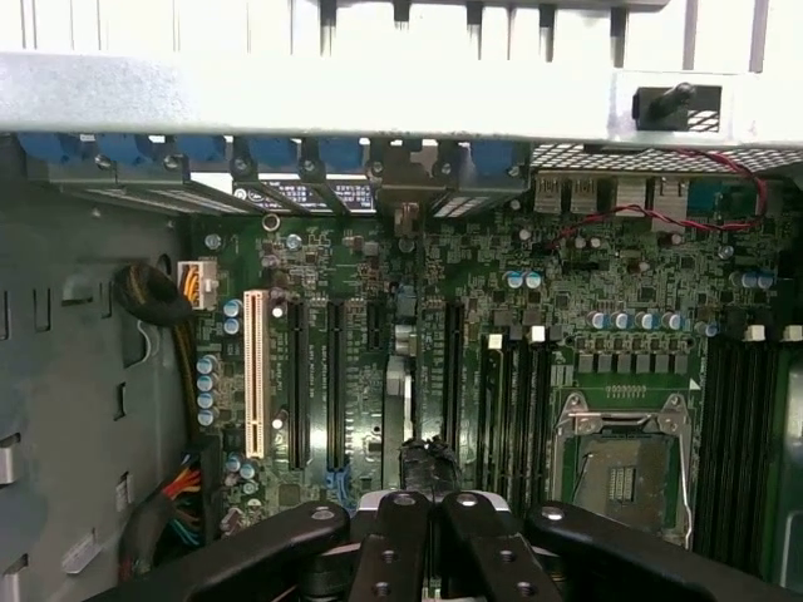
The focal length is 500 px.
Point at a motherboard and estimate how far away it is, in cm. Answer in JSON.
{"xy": [567, 360], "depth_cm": 26.4}
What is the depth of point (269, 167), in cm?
14.5
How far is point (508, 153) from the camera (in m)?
0.138
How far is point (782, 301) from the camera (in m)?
0.264
